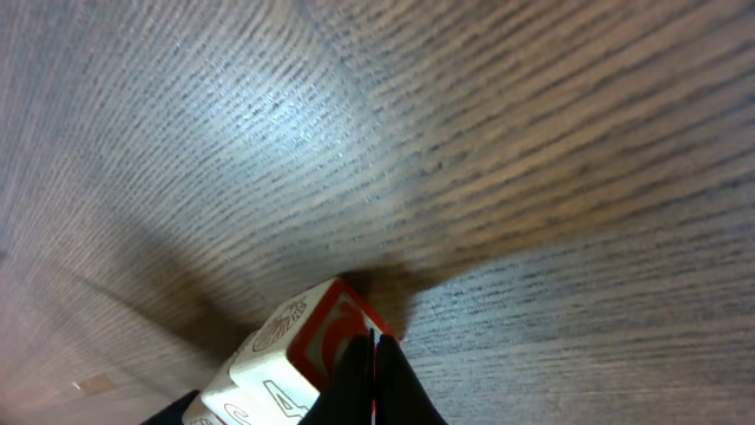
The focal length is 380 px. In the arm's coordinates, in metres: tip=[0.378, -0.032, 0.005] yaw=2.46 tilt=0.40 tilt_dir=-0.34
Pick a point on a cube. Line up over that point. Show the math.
Cube: at (284, 364)
Going straight down, the gripper lands at: (395, 306)
Gap right in the picture ≈ -0.016 m
Gap up in the picture ≈ 0.004 m
Picture right, in the arm's axes = (cos(yaw), sin(yaw)) = (cos(2.46), sin(2.46)) = (-0.777, 0.630)
Picture up, in the arm's axes = (-sin(yaw), cos(yaw)) = (-0.630, -0.777)
Move = gap right × picture right + gap up × picture up = -0.016 × (-0.777, 0.630) + 0.004 × (-0.630, -0.777) = (0.010, -0.013) m
Goal = tip + move = (0.378, -0.032) + (0.010, -0.013) = (0.388, -0.045) m
Distance to move = √(0.010² + (-0.013)²) = 0.016 m
Lined up before moving (within 0.02 m)? 0.016 < 0.02, so yes
